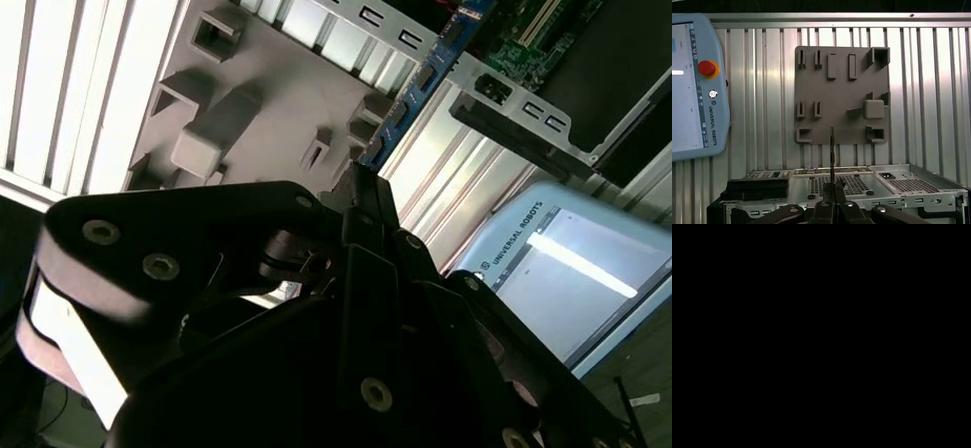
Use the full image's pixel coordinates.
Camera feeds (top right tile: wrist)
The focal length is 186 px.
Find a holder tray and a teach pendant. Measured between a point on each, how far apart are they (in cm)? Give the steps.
Holder tray: pixel (840, 93), depth ≈ 40.9 cm
Teach pendant: pixel (696, 88), depth ≈ 37.1 cm
Difference in the image plane ≈ 29.6 cm
Depth difference = 40.9 − 37.1 = 3.8 cm
Distance = √(difference in the image plane² + depth difference²) = √(29.6² + 3.8²) = 29.8 cm
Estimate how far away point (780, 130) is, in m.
0.407
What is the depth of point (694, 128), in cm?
37.0
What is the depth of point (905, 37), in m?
0.427
